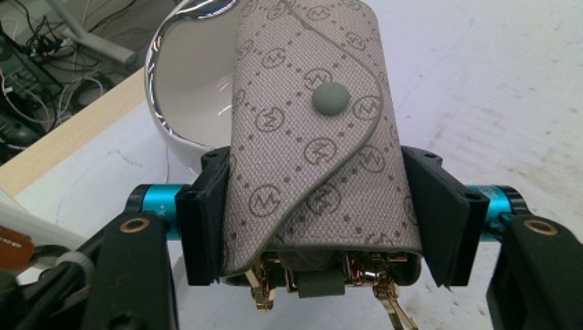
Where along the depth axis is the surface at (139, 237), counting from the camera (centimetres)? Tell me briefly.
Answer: The surface at (139, 237) appears at a camera distance of 6.0 cm.
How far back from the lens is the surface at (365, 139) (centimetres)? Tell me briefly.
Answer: From where the picture was taken, the surface at (365, 139) is about 7.4 cm away.
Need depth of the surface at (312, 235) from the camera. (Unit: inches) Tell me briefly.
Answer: The distance between the lens and the surface at (312, 235) is 2.6 in.
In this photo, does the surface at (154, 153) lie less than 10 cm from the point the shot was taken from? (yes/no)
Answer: no
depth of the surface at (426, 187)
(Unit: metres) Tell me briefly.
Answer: The camera is separated from the surface at (426, 187) by 0.075 m.
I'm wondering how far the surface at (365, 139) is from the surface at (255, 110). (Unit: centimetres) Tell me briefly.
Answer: Going straight from the surface at (255, 110) to the surface at (365, 139) covers 3.0 cm.
